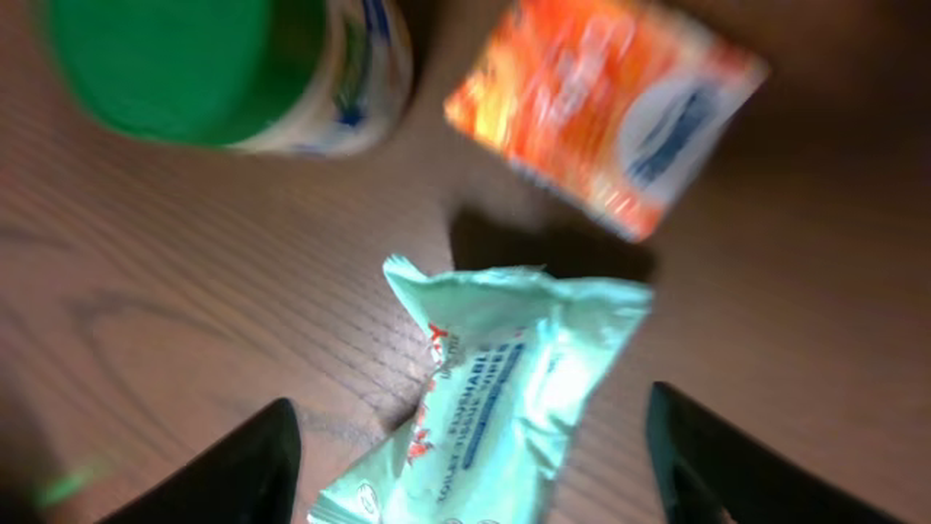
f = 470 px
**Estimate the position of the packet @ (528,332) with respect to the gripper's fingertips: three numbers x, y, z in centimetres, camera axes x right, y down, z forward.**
(2.1, -1.3, 5.0)

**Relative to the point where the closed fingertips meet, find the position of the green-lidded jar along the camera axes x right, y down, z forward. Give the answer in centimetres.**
(-4.3, -7.3, 0.1)

